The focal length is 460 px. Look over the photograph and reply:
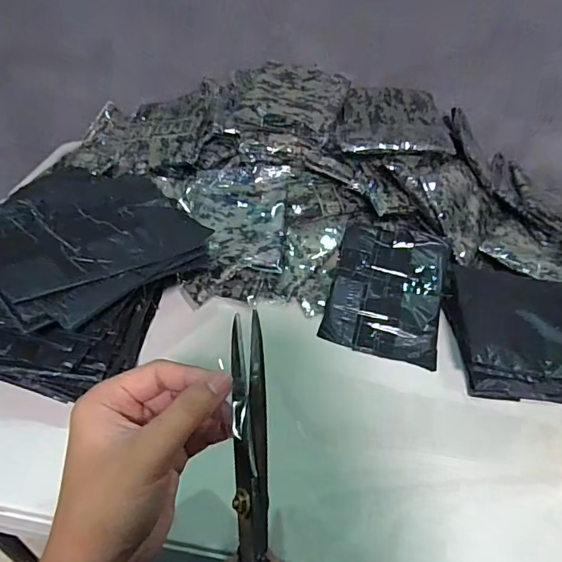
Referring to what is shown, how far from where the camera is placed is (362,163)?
584 mm

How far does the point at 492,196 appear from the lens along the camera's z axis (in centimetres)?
62.2

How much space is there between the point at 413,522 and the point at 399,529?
0.56 inches

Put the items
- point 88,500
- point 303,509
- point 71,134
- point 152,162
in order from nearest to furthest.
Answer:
point 88,500
point 303,509
point 152,162
point 71,134

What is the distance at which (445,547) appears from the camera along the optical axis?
0.37 m

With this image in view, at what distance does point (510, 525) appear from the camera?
38.5 centimetres

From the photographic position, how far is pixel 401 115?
60.0cm

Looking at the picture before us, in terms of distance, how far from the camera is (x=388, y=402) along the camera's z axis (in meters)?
0.47

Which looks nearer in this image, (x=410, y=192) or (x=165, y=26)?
(x=410, y=192)

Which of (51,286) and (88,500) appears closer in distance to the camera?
(88,500)

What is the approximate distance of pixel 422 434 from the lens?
444 millimetres

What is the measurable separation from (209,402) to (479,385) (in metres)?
0.32

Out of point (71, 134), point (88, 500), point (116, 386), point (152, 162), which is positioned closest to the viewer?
point (88, 500)

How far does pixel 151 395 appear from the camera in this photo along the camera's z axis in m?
0.28

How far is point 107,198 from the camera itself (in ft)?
1.64

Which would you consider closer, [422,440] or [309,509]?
[309,509]

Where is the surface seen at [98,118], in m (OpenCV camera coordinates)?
(-0.306, -0.274, 0.774)

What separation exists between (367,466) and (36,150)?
798mm

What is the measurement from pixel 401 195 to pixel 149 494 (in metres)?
0.46

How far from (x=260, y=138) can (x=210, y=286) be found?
0.659 ft

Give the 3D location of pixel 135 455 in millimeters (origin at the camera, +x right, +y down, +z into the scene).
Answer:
(-74, 89, 234)

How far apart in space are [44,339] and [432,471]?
0.36m

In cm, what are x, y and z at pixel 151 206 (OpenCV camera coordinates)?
(-14.2, -8.1, 50.4)
